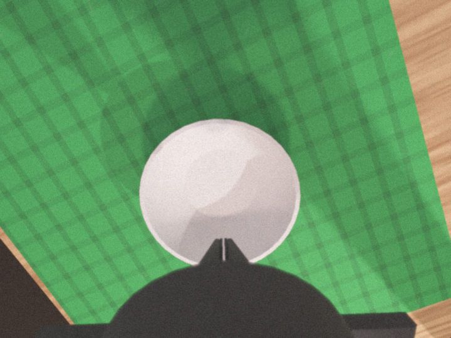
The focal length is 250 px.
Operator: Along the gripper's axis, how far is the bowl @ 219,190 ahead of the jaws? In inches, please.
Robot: About 3.1 in.
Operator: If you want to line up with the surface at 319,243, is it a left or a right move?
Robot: Right.
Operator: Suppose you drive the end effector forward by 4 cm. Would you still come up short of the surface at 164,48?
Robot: Yep.
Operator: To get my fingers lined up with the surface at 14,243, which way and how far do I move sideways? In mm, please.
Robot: Left: 196 mm.
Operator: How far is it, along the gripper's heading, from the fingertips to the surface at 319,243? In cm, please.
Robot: About 8.1 cm.
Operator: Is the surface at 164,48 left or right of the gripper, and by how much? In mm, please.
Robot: Left: 44 mm.
